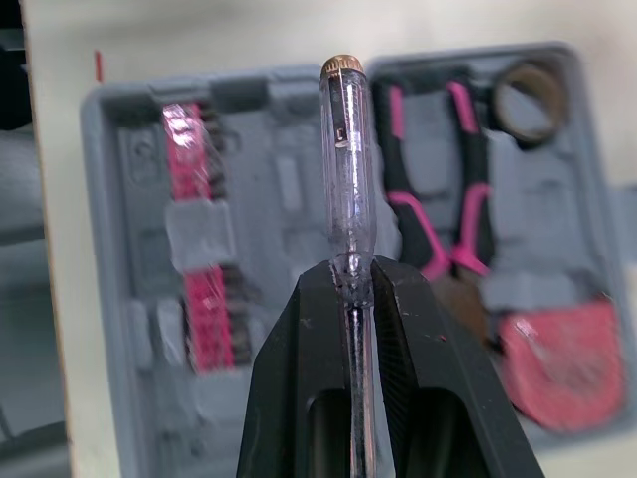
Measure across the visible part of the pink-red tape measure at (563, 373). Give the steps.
Real span ≈ 5.7 cm
Edge pixels: (554, 308), (571, 431)
Span in the image = √((571 − 554)² + (431 − 308)²) = 124 px
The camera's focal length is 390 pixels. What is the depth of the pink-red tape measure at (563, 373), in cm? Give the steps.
Distance from the camera = focal length × real span / span in the image = 390 × 5.7 / 124 = 17.9 cm
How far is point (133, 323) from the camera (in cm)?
17.6
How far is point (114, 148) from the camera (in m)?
0.184
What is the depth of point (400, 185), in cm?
18.7
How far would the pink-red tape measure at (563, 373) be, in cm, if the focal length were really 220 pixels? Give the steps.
Distance from the camera = focal length × real span / span in the image = 220 × 5.7 / 124 = 10.1 cm
